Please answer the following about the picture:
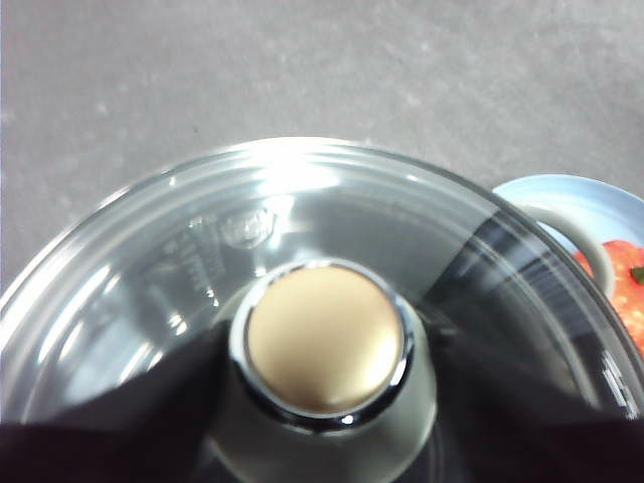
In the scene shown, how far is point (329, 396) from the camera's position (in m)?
0.105

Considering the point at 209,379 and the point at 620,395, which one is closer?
the point at 209,379

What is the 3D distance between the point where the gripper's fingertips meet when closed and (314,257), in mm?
100

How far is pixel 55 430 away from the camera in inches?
2.45

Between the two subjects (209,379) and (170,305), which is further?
(170,305)

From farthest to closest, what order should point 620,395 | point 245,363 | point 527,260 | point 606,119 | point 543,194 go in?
point 606,119 > point 543,194 > point 527,260 > point 620,395 > point 245,363

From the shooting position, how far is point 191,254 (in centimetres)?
22.2

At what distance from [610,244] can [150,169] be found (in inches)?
13.90

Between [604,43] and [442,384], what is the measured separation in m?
0.556

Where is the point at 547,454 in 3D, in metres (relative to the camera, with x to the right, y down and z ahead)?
(0.036, 0.035, 0.075)

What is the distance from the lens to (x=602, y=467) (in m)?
0.063

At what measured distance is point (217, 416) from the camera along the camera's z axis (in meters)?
0.118

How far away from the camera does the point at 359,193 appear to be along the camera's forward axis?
0.220 metres

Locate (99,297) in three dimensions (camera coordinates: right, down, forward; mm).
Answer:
(-97, 23, 194)

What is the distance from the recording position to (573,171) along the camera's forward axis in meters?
0.414

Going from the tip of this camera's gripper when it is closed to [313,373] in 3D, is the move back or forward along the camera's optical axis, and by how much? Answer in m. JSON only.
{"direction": "back", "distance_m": 0.024}

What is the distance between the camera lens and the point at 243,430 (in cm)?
11.3

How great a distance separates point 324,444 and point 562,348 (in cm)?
11.7

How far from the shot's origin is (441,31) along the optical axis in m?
0.512

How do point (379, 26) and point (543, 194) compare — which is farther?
point (379, 26)

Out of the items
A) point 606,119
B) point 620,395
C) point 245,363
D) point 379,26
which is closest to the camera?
point 245,363

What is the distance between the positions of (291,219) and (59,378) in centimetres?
11.8

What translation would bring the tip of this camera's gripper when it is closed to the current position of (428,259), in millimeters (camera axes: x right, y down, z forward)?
(47, -19, 83)

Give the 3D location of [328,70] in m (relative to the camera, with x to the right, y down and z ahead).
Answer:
(-0.001, -0.174, 0.465)

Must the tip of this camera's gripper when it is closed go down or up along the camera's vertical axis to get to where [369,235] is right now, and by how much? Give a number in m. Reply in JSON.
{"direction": "up", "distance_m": 0.030}

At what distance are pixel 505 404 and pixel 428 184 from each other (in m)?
0.140

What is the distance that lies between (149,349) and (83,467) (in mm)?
154
